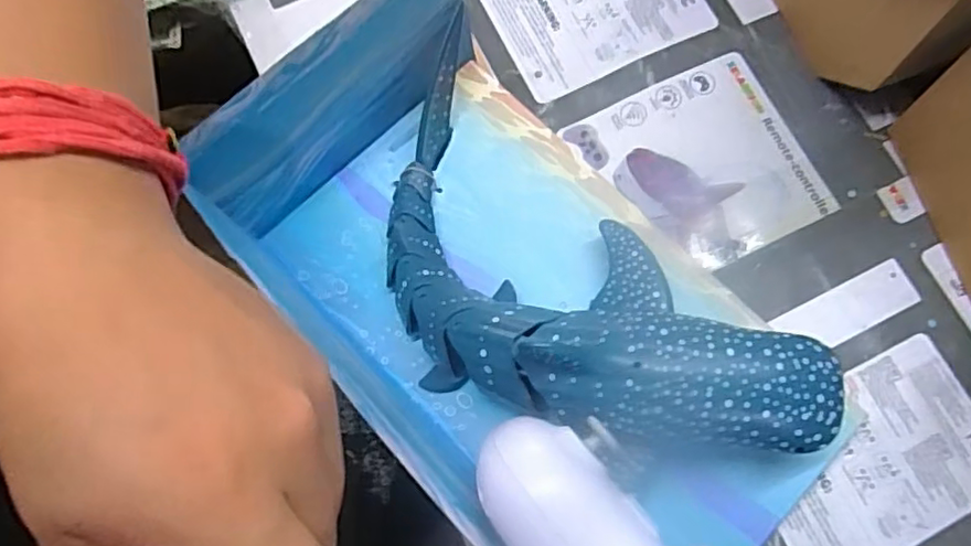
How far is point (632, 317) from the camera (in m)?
0.27
